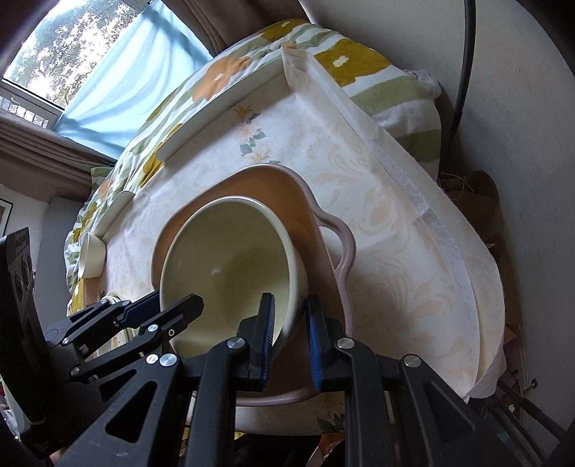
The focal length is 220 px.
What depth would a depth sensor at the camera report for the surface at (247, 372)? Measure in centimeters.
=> around 6.4 cm
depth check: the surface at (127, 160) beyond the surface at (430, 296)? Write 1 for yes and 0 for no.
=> 1
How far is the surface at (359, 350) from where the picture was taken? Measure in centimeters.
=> around 7.0 cm
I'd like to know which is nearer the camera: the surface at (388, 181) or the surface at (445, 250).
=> the surface at (445, 250)
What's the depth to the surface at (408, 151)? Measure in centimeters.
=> around 39.6 cm
